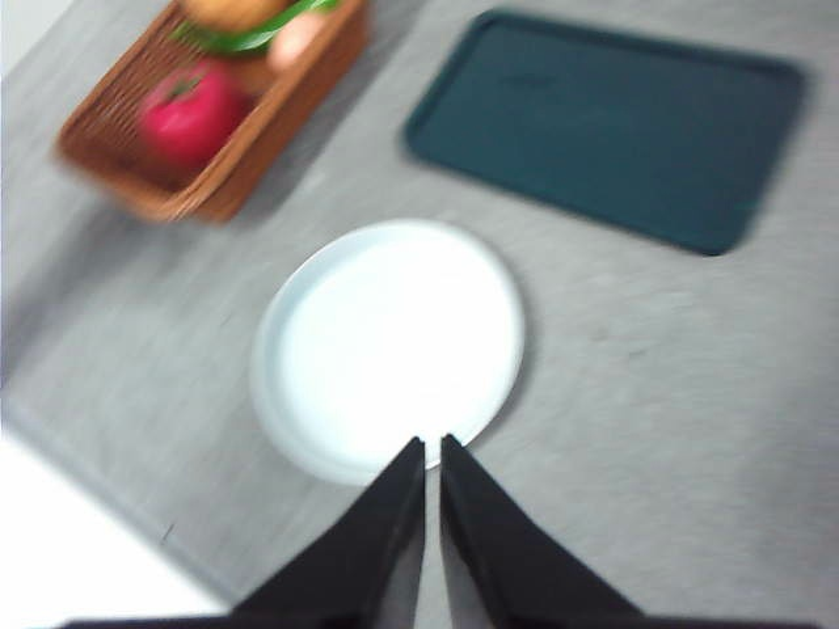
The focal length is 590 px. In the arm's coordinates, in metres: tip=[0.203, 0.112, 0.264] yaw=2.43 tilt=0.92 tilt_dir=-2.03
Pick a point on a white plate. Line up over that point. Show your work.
White plate: at (395, 346)
Where the gripper would land: (565, 573)
Gap right in the image ≈ -0.099 m
Gap up in the image ≈ 0.143 m
Image right, in the arm's axes = (cos(yaw), sin(yaw)) = (cos(2.43), sin(2.43)) = (-0.757, 0.653)
Image up, in the arm's axes = (-sin(yaw), cos(yaw)) = (-0.653, -0.757)
Move = gap right · image right + gap up · image up = -0.099 · (-0.757, 0.653) + 0.143 · (-0.653, -0.757) = (-0.018, -0.173) m
New position = tip + move = (0.203, 0.112) + (-0.018, -0.173) = (0.185, -0.061) m
Length of the move = √((-0.018)² + (-0.173)²) = 0.174 m
Lined up before the move (within 0.02 m)? 0.174 ≥ 0.02, so no
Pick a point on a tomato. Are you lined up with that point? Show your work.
Tomato: at (194, 110)
Where the gripper would land: (565, 573)
Gap right in the image ≈ -0.249 m
Gap up in the image ≈ 0.340 m
Image right, in the arm's axes = (cos(yaw), sin(yaw)) = (cos(2.43), sin(2.43)) = (-0.757, 0.653)
Image up, in the arm's axes = (-sin(yaw), cos(yaw)) = (-0.653, -0.757)
Move = gap right · image right + gap up · image up = -0.249 · (-0.757, 0.653) + 0.340 · (-0.653, -0.757) = (-0.034, -0.420) m
New position = tip + move = (0.203, 0.112) + (-0.034, -0.420) = (0.169, -0.308) m
Length of the move = √((-0.034)² + (-0.420)²) = 0.421 m
Lined up (within 0.02 m)? 0.421 ≥ 0.02, so no
